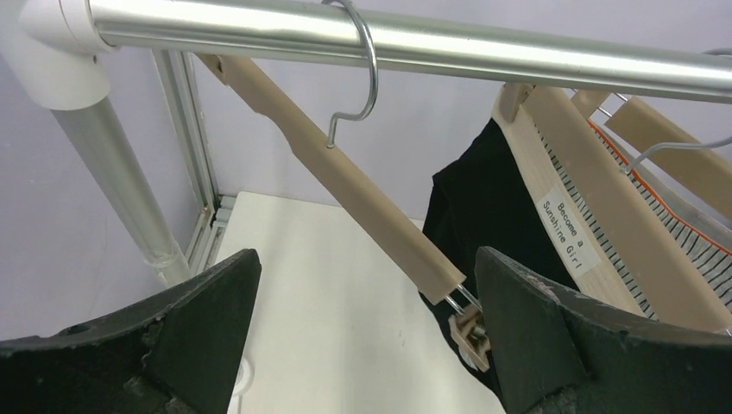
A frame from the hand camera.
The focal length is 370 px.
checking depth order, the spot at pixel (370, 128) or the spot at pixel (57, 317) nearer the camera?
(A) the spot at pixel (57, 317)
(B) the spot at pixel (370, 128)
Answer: A
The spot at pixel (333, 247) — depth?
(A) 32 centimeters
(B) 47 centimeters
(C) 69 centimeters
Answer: C
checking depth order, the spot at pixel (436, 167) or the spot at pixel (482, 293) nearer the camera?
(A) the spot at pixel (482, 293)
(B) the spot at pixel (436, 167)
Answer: A
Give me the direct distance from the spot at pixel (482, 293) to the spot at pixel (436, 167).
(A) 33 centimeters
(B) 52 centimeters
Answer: B
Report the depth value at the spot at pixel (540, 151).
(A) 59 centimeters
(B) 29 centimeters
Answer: B
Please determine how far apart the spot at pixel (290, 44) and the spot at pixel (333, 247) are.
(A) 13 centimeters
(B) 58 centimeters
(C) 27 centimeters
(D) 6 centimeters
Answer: B
